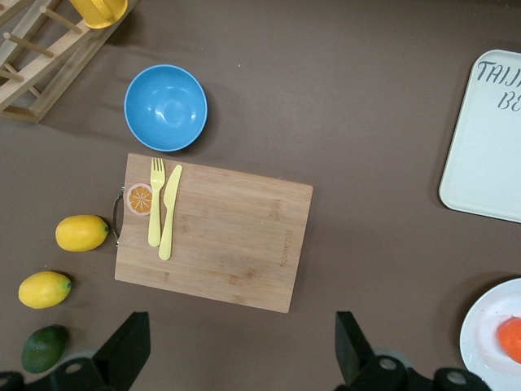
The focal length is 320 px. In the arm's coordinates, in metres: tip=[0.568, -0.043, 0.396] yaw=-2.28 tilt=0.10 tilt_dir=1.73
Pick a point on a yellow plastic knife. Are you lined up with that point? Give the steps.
Yellow plastic knife: at (171, 191)
Going straight down, the gripper lands at: (271, 197)
Gap right in the image ~ -0.177 m
Gap up in the image ~ 0.014 m
Image right, in the arm's axes = (cos(yaw), sin(yaw)) = (cos(-2.28), sin(-2.28)) = (-0.651, -0.759)
Image up, in the arm's axes = (-sin(yaw), cos(yaw)) = (0.759, -0.651)
Move = gap right * image right + gap up * image up = -0.177 * (-0.651, -0.759) + 0.014 * (0.759, -0.651) = (0.126, 0.125) m
Goal = tip + move = (0.568, -0.043) + (0.126, 0.125) = (0.694, 0.082) m
Distance to move = sqrt(0.126**2 + 0.125**2) = 0.177 m
Lined up (within 0.02 m)? 0.177 >= 0.02, so no
